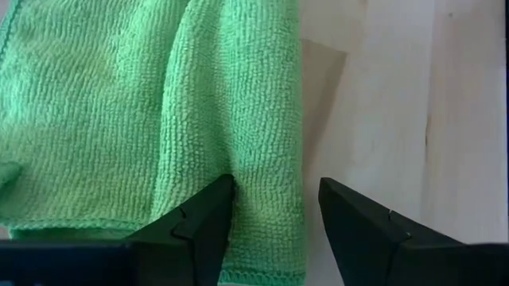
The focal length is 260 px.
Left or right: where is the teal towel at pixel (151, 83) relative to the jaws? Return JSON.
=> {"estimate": "left"}
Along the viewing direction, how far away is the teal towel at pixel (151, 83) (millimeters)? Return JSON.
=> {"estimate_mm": 110}
